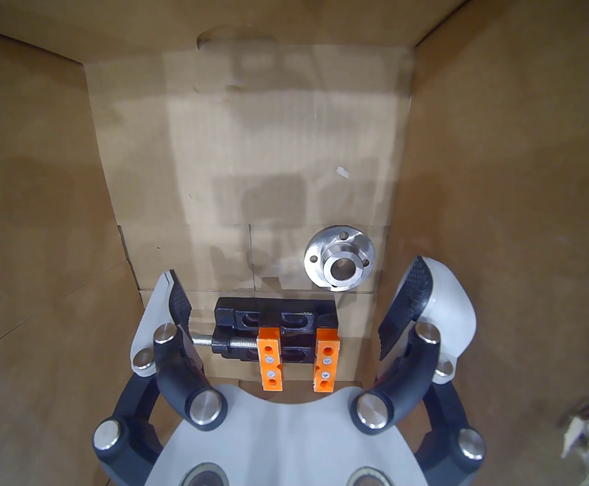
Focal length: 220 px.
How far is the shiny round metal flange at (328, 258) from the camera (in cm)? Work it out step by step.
Real span ≈ 5.6 cm
Edges: (304, 258), (374, 258)
Apparent span = 374 - 304 = 70 px
Distance = focal length × real span / apparent span = 220 × 5.6 / 70 = 17.6 cm
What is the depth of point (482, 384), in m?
0.09
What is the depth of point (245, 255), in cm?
18.8
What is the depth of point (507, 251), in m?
0.08
